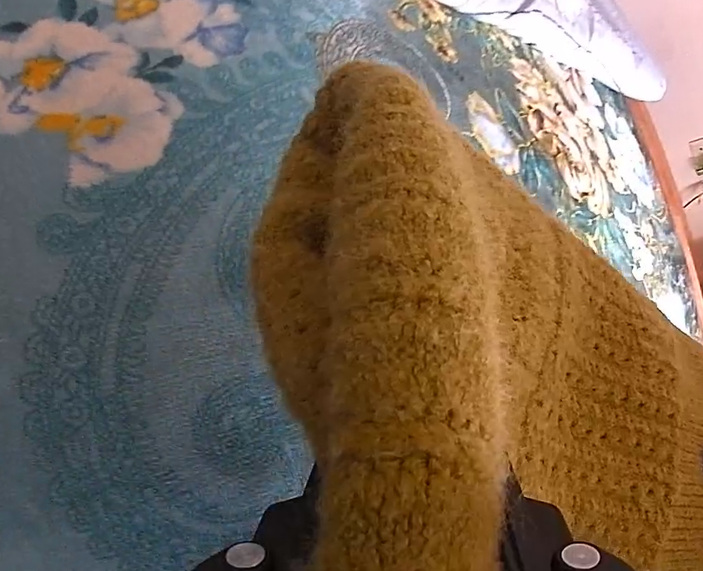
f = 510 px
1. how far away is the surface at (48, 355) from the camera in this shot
21.4 cm.
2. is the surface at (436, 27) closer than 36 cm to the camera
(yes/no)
No.
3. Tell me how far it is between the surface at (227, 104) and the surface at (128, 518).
25.3 cm.
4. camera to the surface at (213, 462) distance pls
25.1 cm.
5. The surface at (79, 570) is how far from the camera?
18.8 cm.
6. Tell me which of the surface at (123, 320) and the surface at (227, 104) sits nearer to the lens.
The surface at (123, 320).
